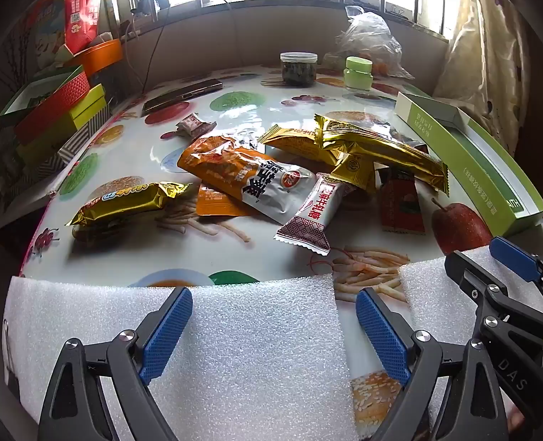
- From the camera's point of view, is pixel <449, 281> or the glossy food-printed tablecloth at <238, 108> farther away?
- My answer is the glossy food-printed tablecloth at <238, 108>.
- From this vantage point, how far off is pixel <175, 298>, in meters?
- It's roughly 0.095m from the lens.
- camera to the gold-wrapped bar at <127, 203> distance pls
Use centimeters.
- Close to 15.2cm.
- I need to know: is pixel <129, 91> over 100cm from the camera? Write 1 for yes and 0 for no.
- 0
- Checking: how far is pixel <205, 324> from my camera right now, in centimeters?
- I'd estimate 10.5cm.
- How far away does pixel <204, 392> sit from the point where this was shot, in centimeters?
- That's 8.1cm.
